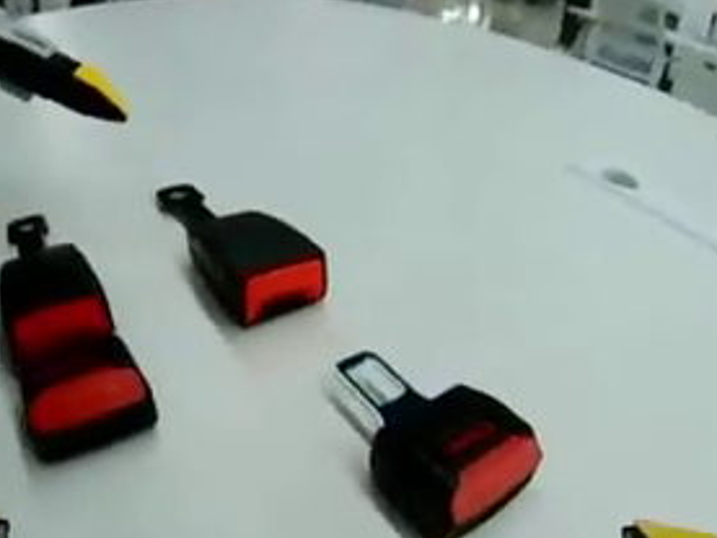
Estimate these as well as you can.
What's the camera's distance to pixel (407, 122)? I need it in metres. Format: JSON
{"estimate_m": 0.550}
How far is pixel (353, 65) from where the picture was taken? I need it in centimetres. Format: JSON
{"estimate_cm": 75.0}
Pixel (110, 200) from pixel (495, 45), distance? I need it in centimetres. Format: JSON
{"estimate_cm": 91.4}
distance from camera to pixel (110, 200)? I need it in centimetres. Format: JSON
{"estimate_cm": 36.0}
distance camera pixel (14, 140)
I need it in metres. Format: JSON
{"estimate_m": 0.445}
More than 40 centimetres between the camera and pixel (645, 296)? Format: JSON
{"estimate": false}
